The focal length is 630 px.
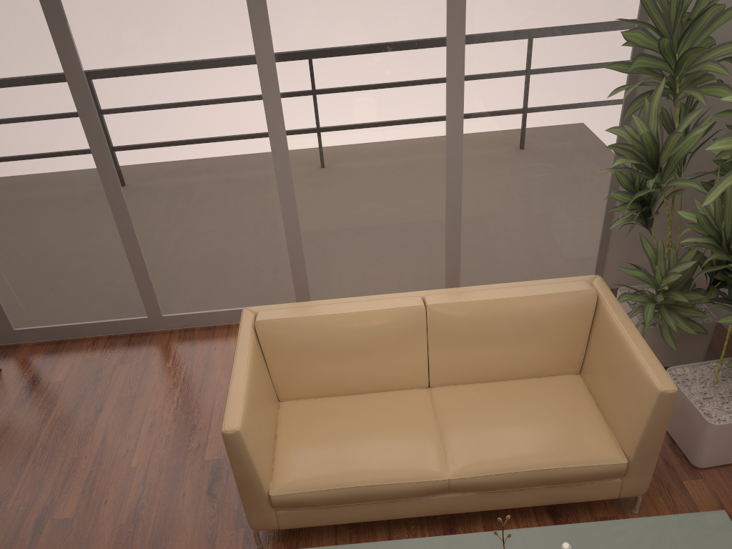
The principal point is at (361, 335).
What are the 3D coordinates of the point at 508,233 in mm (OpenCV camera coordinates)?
(952, -662, 4076)

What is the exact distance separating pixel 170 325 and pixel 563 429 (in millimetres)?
2751

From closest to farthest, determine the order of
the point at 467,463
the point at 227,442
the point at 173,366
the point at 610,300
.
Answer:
the point at 227,442 → the point at 467,463 → the point at 610,300 → the point at 173,366

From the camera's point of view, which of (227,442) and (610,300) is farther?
(610,300)

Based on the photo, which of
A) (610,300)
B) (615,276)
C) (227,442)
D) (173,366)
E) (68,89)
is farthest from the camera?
(615,276)

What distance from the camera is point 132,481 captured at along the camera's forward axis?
331cm

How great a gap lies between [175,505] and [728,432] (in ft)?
8.82

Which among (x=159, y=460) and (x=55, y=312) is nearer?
(x=159, y=460)

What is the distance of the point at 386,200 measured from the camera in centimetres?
389

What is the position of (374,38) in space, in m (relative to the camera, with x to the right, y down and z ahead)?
(0.07, -1.57, 3.34)

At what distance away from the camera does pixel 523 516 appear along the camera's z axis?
2.95 metres

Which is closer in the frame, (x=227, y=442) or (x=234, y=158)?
(x=227, y=442)

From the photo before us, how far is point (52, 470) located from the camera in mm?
3415

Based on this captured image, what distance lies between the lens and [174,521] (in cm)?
308

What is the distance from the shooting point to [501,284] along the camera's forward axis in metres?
3.09

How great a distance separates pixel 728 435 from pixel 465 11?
2476 mm

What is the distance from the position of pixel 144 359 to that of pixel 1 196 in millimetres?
1278

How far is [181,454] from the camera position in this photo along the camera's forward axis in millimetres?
3432

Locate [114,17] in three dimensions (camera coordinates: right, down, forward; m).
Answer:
(-1.25, -1.62, 3.21)

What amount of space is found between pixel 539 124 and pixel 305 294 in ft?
5.93

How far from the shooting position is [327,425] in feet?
9.64

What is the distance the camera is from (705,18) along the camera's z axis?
298 cm

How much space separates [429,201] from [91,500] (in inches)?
100
